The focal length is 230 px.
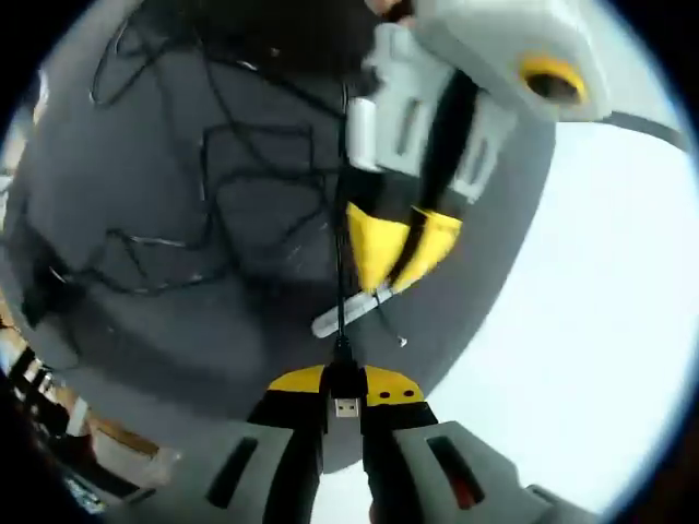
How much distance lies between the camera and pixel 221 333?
165 millimetres

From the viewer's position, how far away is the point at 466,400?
294mm

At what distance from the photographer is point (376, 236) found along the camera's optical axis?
0.08 m

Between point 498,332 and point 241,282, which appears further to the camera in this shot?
point 498,332

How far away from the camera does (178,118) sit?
10.9cm

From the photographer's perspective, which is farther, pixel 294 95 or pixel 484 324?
pixel 484 324

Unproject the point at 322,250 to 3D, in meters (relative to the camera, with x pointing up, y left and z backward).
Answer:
(0.009, 0.019, -0.189)

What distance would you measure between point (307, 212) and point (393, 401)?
14.4cm

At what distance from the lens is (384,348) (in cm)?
25.3

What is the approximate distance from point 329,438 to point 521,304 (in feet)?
1.28

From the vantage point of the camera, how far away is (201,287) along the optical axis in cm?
15.0

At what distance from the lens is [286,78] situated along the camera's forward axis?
136 mm

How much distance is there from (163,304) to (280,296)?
0.328 feet

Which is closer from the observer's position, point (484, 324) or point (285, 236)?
point (285, 236)

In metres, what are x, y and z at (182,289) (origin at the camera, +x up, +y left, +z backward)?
(-0.021, 0.124, -0.143)

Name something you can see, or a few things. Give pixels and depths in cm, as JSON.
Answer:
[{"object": "round dark-grey table", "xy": [163, 328], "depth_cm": 14.0}]

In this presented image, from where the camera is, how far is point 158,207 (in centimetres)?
12.1

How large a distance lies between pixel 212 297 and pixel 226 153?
10.8 centimetres
